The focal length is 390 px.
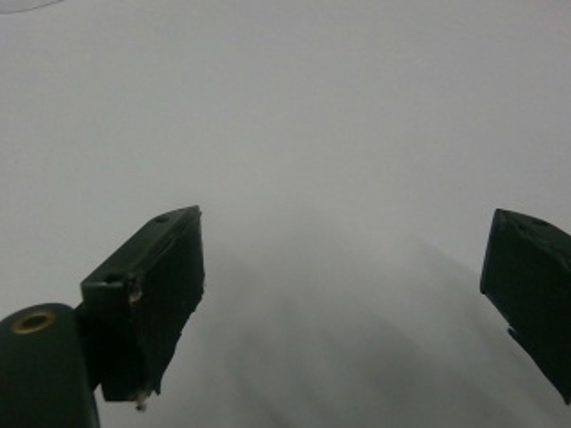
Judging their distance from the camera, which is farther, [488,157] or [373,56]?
[373,56]

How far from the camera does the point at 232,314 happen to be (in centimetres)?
13.2

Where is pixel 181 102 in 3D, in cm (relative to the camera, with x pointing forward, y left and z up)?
(20.5, 5.4, 5.8)

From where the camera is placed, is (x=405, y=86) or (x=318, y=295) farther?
(x=405, y=86)

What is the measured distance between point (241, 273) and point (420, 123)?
0.396 feet

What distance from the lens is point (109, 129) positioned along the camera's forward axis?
0.191 meters

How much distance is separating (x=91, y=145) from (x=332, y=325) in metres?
0.137

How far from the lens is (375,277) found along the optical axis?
0.460ft

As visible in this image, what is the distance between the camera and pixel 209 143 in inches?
7.28

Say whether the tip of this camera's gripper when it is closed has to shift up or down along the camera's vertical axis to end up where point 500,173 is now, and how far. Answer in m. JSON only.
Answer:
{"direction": "up", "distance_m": 0.025}

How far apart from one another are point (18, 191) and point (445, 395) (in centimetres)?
17.8

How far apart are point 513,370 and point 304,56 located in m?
0.196

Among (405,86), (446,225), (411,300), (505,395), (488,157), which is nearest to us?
(505,395)

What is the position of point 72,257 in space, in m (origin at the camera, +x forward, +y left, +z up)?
(0.145, 0.078, -0.016)

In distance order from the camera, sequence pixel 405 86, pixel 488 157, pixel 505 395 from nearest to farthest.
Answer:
pixel 505 395 → pixel 488 157 → pixel 405 86

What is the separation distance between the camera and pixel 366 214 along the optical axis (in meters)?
0.158

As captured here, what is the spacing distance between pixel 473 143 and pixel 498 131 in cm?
1.9

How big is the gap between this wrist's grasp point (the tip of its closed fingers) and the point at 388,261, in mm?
42

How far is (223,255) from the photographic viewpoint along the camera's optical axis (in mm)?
147

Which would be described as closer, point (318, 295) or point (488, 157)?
point (318, 295)

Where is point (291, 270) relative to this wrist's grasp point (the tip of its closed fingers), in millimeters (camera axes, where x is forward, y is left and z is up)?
(31, 12, -14)

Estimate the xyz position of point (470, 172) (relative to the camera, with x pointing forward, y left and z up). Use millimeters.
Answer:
(173, -85, 19)

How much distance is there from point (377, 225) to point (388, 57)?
0.131 metres

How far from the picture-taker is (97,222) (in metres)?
0.155

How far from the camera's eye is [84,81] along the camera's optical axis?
0.217m

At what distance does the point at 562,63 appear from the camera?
22.8 cm

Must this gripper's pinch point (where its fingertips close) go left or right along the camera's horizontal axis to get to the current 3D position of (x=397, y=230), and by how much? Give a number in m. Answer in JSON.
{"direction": "right", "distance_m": 0.030}
